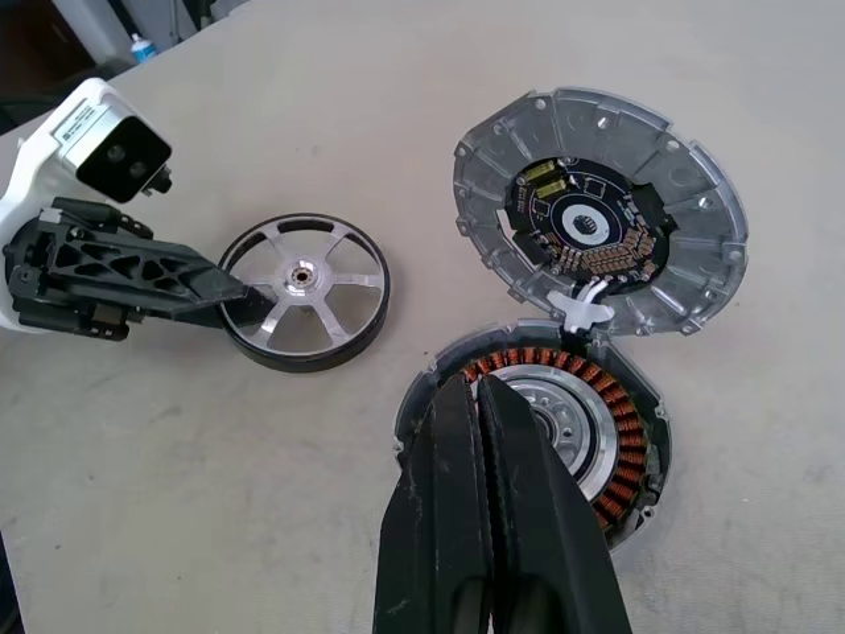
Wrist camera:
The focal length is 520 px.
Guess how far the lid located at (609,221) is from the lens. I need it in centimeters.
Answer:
15.1 cm.
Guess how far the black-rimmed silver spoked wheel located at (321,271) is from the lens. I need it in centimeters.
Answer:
25.4 cm.
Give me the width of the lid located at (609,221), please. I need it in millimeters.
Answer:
85 mm.
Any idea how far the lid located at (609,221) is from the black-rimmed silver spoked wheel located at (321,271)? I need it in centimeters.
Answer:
14.5 cm.
